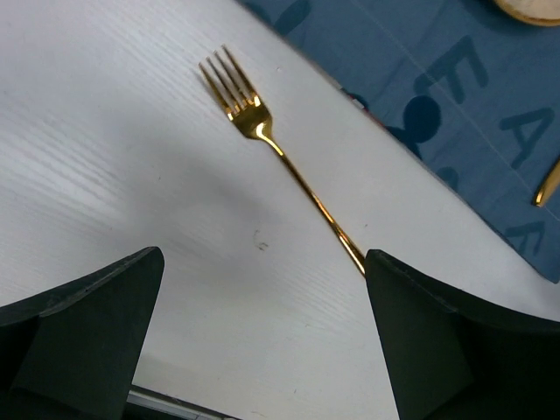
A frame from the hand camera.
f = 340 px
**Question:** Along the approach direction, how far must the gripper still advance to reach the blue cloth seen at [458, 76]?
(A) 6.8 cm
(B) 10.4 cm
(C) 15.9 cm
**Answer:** (C) 15.9 cm

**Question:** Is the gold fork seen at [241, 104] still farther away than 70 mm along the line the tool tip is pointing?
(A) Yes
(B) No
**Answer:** (A) Yes

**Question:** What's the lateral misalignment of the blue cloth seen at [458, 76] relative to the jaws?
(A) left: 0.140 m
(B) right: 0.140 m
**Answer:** (B) right: 0.140 m

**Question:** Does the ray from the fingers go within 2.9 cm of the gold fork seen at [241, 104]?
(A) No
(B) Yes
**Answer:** (B) Yes

